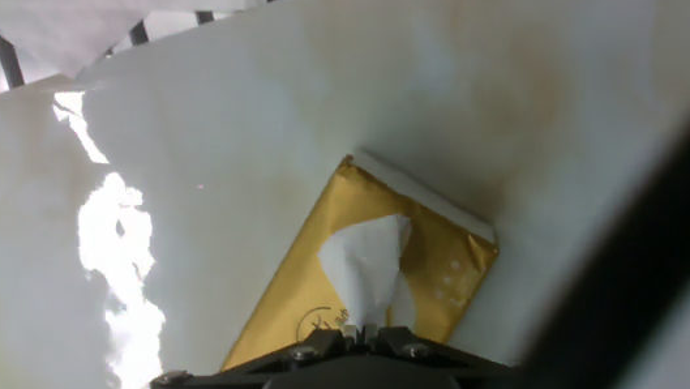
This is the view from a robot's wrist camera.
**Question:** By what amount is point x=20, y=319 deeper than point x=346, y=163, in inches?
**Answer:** 3 inches.

